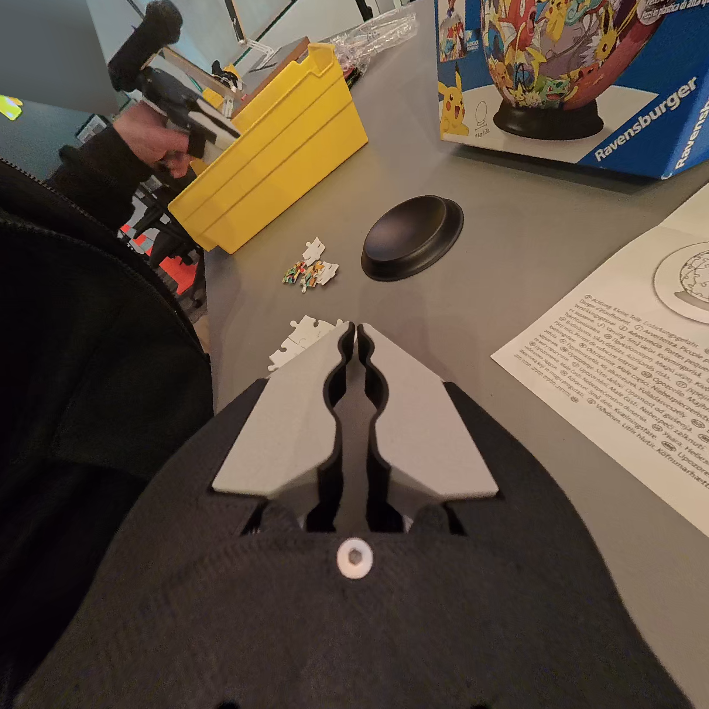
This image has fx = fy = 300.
Query: Could you estimate how much farther point <177, 262> is from the camera than point <385, 44>? Round it. Tell me briefly.
Result: Around 214 cm deeper.
Query: Distance, point <135, 13> to point <555, 85>? Round it. Tell me briefly.
Result: That's roughly 522 cm.
Query: What depth does the camera see point <285, 165> at? Round it. Tell me briefly.
Result: The depth is 40 cm.
